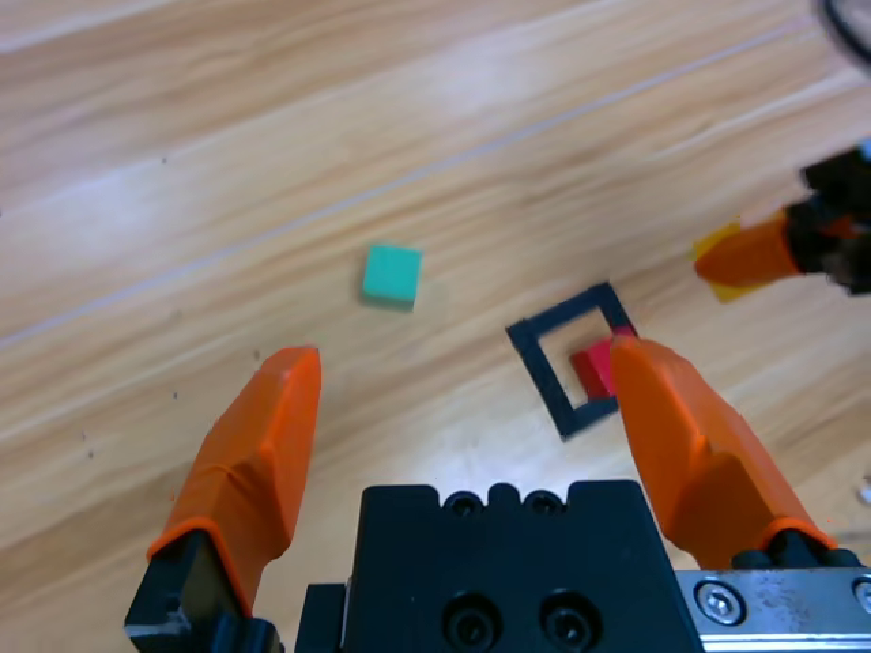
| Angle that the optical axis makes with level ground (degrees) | 76 |
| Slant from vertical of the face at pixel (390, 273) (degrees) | 89 |
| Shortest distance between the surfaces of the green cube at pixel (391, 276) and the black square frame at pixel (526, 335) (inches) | 3 |
